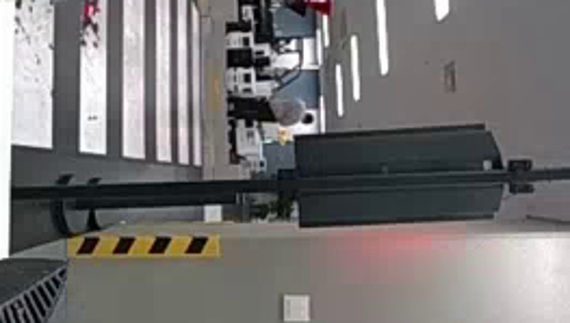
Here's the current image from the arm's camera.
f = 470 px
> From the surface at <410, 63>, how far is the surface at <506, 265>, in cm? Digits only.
294
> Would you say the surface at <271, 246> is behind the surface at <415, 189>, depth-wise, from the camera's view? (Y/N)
Y
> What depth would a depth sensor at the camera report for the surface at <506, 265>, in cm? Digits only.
230
